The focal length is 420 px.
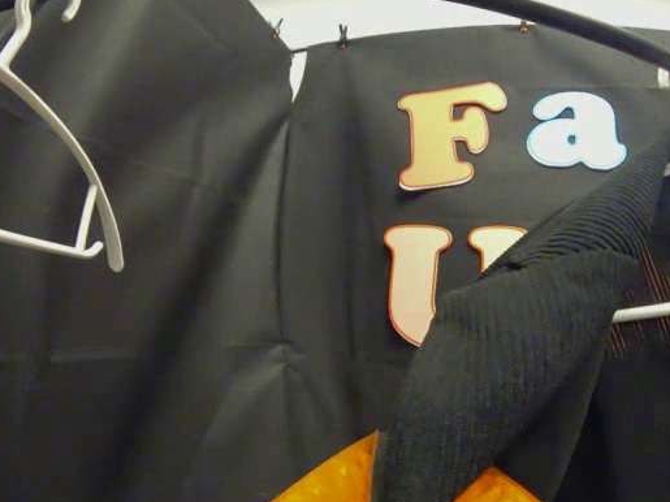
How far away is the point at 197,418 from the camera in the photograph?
81.0 centimetres

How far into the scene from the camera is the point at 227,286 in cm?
97.2

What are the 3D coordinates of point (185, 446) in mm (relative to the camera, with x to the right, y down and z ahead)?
(-336, 467, 758)

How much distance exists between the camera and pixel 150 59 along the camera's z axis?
75.5 cm

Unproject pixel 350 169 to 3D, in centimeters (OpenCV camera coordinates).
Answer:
(3.9, -25.3, 112.0)

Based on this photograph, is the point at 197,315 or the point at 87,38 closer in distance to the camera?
the point at 87,38

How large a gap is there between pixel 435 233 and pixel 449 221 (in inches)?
1.78

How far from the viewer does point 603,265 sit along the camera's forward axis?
10.0 centimetres

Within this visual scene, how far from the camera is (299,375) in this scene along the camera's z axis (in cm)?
101.1

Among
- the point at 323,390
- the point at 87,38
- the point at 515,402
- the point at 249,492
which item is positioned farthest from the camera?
the point at 323,390

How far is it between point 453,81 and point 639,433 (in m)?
1.14

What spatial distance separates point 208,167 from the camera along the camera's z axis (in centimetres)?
96.4

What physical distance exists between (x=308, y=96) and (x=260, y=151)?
320 mm

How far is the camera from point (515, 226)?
2.745ft

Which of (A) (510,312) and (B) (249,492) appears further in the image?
(B) (249,492)

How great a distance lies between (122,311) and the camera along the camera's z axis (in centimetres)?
69.7

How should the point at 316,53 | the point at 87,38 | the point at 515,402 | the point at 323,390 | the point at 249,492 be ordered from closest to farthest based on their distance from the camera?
1. the point at 515,402
2. the point at 87,38
3. the point at 249,492
4. the point at 323,390
5. the point at 316,53

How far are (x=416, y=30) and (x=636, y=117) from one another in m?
0.80

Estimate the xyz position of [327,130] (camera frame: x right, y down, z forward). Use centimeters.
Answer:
(-3.2, -41.1, 121.1)

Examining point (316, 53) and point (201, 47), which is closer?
point (201, 47)

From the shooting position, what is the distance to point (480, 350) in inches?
3.72

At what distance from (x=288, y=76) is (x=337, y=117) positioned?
32.7 centimetres

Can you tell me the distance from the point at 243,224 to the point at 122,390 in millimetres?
571
